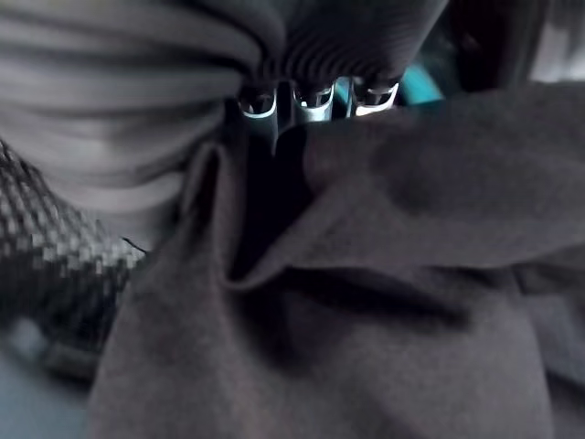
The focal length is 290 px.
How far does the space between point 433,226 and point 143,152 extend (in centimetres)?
8.8

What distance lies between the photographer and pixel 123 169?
0.269 ft

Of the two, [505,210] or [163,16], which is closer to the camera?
[163,16]

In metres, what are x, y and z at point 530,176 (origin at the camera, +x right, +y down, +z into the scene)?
(0.075, -0.017, 0.086)

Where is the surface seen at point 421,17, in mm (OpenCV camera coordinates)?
(43, -64, 86)

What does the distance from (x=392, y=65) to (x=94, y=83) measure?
3.52 inches

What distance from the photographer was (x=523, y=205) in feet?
0.28

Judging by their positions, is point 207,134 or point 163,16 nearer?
point 163,16

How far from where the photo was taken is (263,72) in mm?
88

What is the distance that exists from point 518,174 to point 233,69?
0.292 feet

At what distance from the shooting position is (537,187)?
85 mm

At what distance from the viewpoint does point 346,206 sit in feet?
0.29

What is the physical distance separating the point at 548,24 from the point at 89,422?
10.42 inches

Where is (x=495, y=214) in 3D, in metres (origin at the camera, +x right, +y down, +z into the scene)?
(0.065, -0.006, 0.087)

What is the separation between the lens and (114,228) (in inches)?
3.41

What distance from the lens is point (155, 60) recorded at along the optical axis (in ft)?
0.21

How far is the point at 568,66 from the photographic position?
0.16 m

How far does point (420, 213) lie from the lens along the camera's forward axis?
0.294ft

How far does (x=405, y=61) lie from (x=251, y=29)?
2.26 inches

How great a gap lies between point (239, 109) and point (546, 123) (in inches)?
3.79
